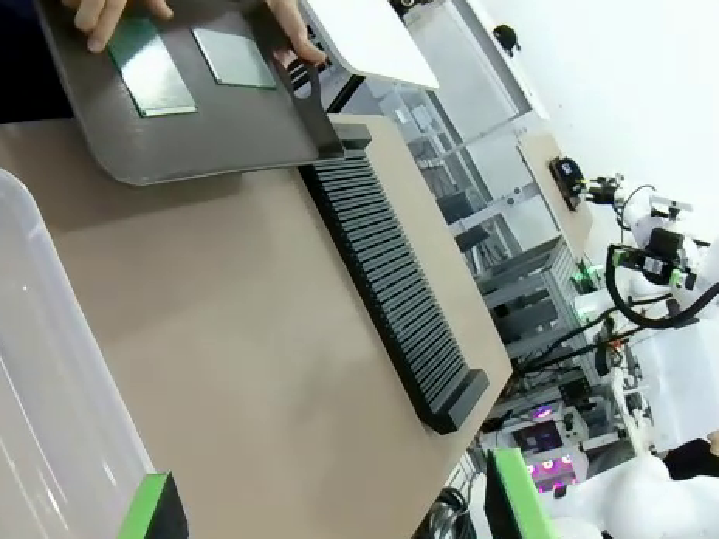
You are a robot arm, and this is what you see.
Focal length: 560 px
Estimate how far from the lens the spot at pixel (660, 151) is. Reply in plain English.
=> The spot at pixel (660, 151) has a depth from the camera of 150.4 inches.
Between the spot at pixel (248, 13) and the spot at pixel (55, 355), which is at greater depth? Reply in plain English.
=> Ranking the spot at pixel (248, 13) and the spot at pixel (55, 355) by depth, the farther comes out as the spot at pixel (248, 13).
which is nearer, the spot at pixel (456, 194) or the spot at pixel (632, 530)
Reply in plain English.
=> Of the spot at pixel (456, 194) and the spot at pixel (632, 530), the one in front from the camera's view is the spot at pixel (632, 530).
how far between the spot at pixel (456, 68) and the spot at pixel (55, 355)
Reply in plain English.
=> The distance separating the spot at pixel (456, 68) and the spot at pixel (55, 355) is roughly 167.1 inches.
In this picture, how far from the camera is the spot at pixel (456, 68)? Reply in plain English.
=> The depth of the spot at pixel (456, 68) is 163.0 inches.
